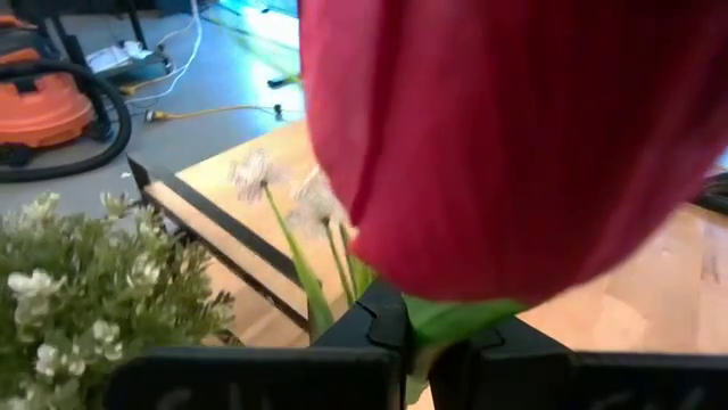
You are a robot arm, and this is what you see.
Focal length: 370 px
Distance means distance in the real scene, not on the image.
**Tell me the distance between the spot at pixel (55, 174) and the spot at pixel (281, 325).**
Roughly 79.4 inches

**dist the spot at pixel (116, 345) to the spot at pixel (347, 330)?**
Roughly 5.8 inches

**Say whether the spot at pixel (120, 88) is located less than 200 inches from the camera that shot this. Return a boolean.**
True

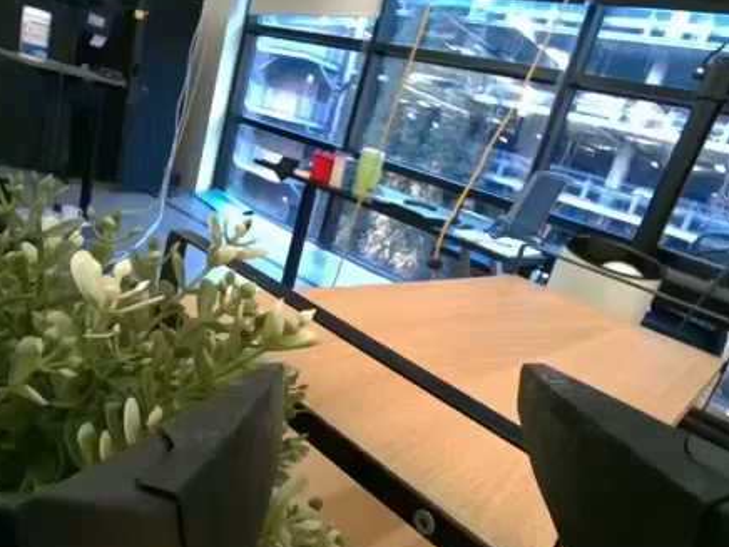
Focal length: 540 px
**Tell me the distance between the spot at pixel (258, 201) and the spot at pixel (407, 59).**
Roughly 62.0 inches

**dist the spot at pixel (151, 209) to the spot at pixel (644, 112)?**
Roughly 127.0 inches

**Say whether the spot at pixel (258, 201) is located less than 400 inches from the camera that shot this. Return a boolean.**
True

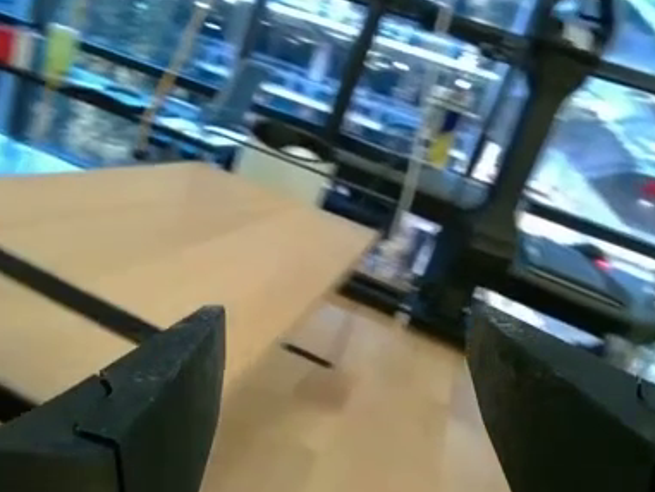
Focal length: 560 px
**Tell me the distance between the spot at pixel (287, 358) and the spot at pixel (159, 45).**
Roughly 129.6 inches

**dist the spot at pixel (219, 393) to the spot at pixel (214, 0)?**
Roughly 143.1 inches

**Say whether the spot at pixel (287, 358) is located less than 9.7 inches from the camera that shot this. Return a boolean.**
False

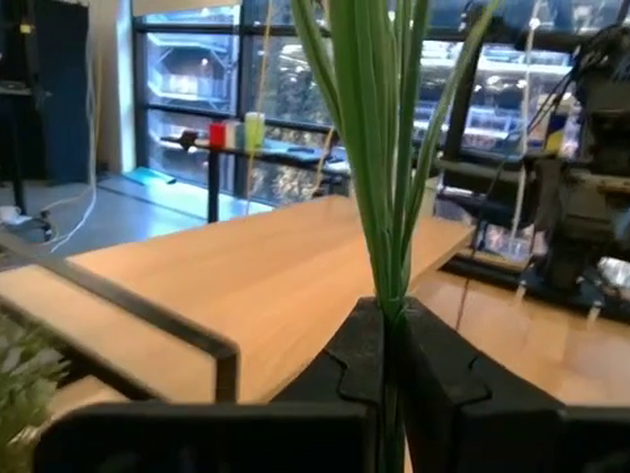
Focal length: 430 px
**Tell me the distance between the spot at pixel (473, 90) and the spot at pixel (225, 137).**
Roughly 68.0 inches

**dist the spot at pixel (257, 93) to the spot at pixel (599, 313)?**
Roughly 137.0 inches

**Say whether the spot at pixel (256, 143) is located less than 41 inches from the camera that shot this. Return a boolean.**
False

